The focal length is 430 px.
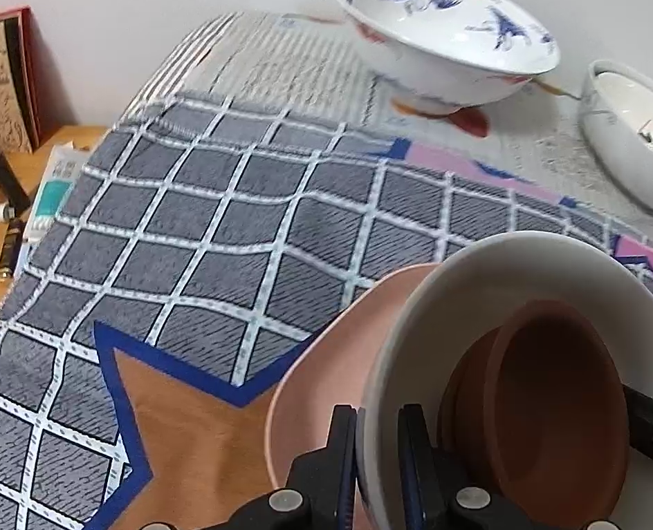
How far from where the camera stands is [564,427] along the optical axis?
11.2cm

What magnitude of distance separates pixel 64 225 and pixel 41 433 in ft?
0.410

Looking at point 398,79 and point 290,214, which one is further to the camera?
point 398,79

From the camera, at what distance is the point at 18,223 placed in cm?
42.5

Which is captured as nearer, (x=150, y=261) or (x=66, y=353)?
(x=66, y=353)

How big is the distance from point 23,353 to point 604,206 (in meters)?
0.408

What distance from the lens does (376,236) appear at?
230 millimetres

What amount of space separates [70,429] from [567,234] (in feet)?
0.992

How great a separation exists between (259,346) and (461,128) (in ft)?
0.785

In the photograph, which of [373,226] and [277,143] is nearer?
[373,226]

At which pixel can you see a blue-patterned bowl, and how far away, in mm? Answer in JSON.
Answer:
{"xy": [444, 30], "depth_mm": 348}

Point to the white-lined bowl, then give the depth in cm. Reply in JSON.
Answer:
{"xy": [528, 279], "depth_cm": 12.9}

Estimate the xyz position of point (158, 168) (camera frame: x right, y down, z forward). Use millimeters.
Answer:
(-107, -62, 252)

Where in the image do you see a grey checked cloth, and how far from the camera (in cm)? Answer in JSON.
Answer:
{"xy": [259, 243], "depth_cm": 21.7}

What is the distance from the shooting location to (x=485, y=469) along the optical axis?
3.37 inches

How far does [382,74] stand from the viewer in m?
0.283

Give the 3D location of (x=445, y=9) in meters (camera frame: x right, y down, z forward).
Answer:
(0.103, -0.245, 0.339)

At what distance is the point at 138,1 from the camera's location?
38.6 centimetres

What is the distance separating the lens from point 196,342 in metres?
0.180

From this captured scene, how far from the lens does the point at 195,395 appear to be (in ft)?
0.562
